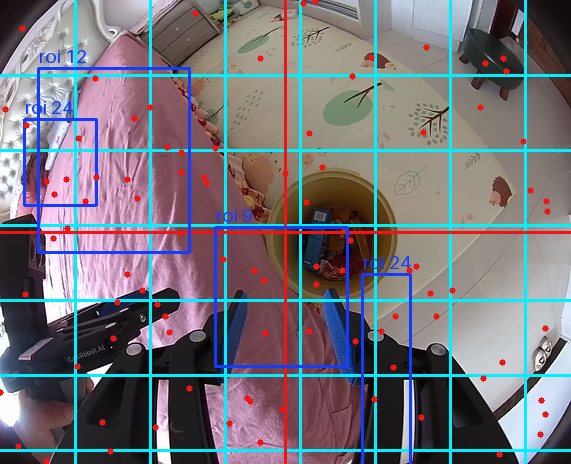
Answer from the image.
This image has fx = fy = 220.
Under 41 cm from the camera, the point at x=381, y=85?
No.
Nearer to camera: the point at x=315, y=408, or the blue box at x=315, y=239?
The point at x=315, y=408.
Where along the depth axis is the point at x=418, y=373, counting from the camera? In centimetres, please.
6.2 cm.
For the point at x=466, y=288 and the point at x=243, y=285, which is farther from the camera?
The point at x=466, y=288.
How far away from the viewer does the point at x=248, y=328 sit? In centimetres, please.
24.9 cm.
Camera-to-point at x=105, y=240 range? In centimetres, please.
33.4 cm.
